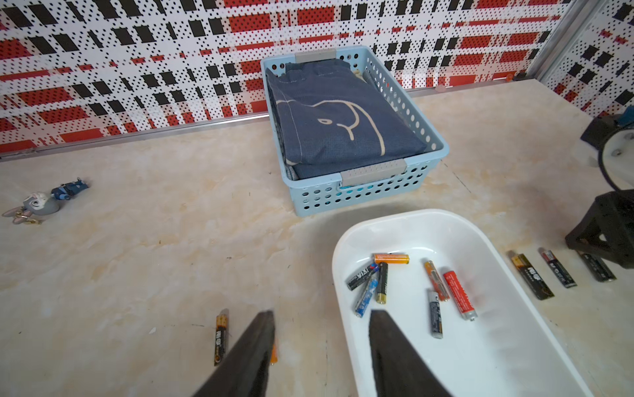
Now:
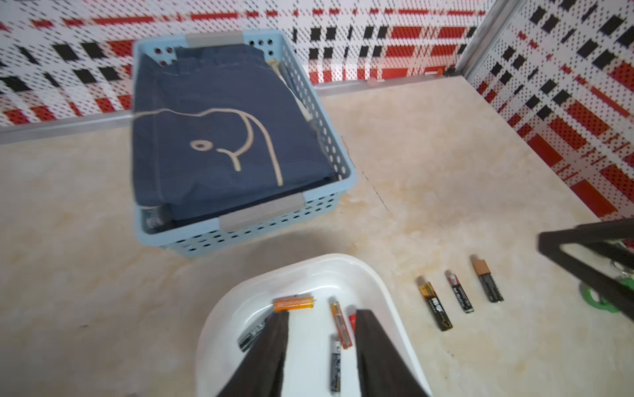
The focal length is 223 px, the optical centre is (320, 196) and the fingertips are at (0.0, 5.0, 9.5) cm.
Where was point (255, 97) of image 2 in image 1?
[353, 93]
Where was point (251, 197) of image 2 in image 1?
[359, 163]
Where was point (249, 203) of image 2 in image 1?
[359, 166]
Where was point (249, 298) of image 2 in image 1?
[353, 248]
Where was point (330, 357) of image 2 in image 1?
[428, 306]
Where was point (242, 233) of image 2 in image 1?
[344, 198]
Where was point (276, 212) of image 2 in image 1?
[383, 172]
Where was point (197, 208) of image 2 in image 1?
[319, 169]
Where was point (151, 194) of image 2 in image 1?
[296, 151]
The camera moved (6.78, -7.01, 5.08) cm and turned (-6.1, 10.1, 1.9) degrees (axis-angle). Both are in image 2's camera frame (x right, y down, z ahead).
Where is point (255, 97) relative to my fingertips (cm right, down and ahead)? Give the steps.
In image 1: (353, 93)
Lens distortion: small
With the camera's turn undone = (353, 93) rotated by (6.1, -10.1, -1.9) degrees = (310, 63)
Disparity in x = 310 - 255 = 55 px
Pixels from centre = 310 - 320 = -10 px
Depth = (focal length × move right - pixels from centre × move ahead) / disparity = (223 × 6.78 - (-10) × 5.08) / 55 = (1511.94 - (-50.8)) / 55 = 1562.74 / 55 = 28.4 cm
Right of the camera ≈ -8.3 cm
Down from the camera ≈ -11.8 cm
From the fingertips = (right, down, depth) - fingertips = (-8.3, -11.8, 28.4) - (0.0, 5.0, 9.5) = (-8.3, -16.8, 18.9) cm
Between the fingers? no
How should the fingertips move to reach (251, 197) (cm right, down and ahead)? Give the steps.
In image 1: (359, 163)
Lens distortion: small
With the camera's turn undone = (359, 163) rotated by (6.1, -10.1, -1.9) degrees = (318, 138)
Disparity in x = 318 - 251 = 67 px
Pixels from centre = 318 - 320 = -2 px
Depth = (focal length × move right - pixels from centre × move ahead) / disparity = (223 × 6.78 - (-2) × 5.08) / 67 = (1511.94 - (-10.16)) / 67 = 1522.1 / 67 = 22.7 cm
Right of the camera = (x - centre x) × depth / focal length = (251 - 320) × 22.7 / 223 = -7.0 cm
Down from the camera = (y - centre y) × depth / focal length = (197 - 196) × 22.7 / 223 = 0.1 cm
From the fingertips = (right, down, depth) - fingertips = (-7.0, 0.1, 22.7) - (0.0, 5.0, 9.5) = (-7.0, -4.9, 13.2) cm
Between the fingers? no
